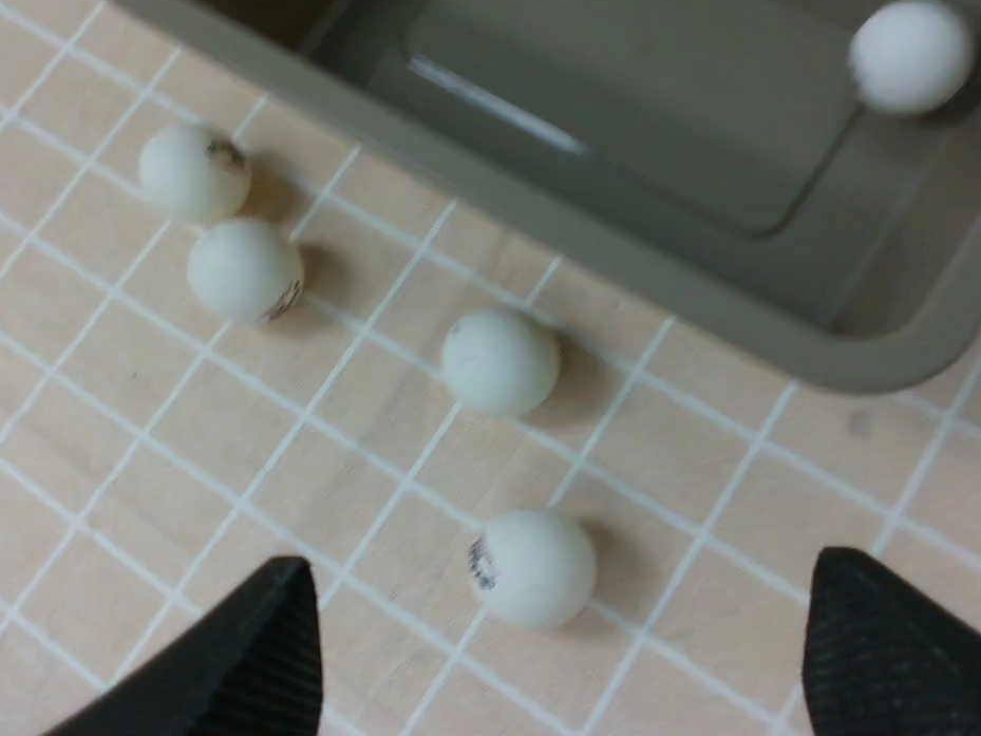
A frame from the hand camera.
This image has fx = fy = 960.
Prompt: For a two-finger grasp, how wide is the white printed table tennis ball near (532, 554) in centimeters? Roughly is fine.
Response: In reality, the white printed table tennis ball near (532, 554) is 4cm wide.

